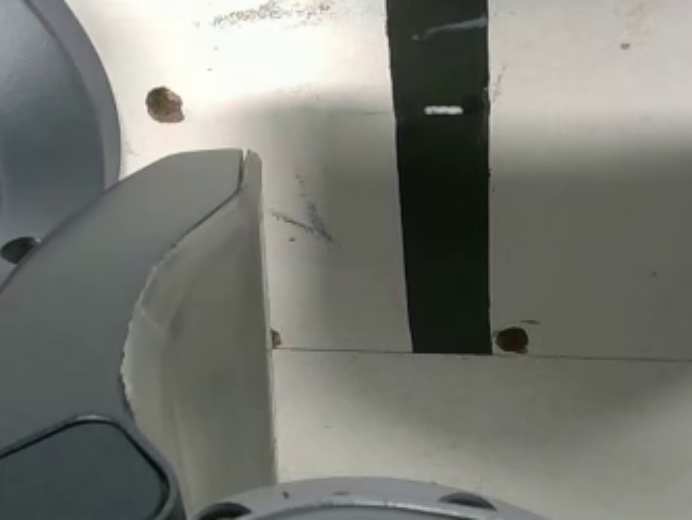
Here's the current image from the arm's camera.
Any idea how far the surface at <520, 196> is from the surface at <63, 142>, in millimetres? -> 104 millimetres
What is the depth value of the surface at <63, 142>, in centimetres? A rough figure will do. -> 18 centimetres
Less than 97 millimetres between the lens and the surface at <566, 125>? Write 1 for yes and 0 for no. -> 0
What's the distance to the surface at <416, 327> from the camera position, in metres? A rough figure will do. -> 0.21 metres
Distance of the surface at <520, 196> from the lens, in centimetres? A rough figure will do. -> 19 centimetres
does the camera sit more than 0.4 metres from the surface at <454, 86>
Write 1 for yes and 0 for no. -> 0
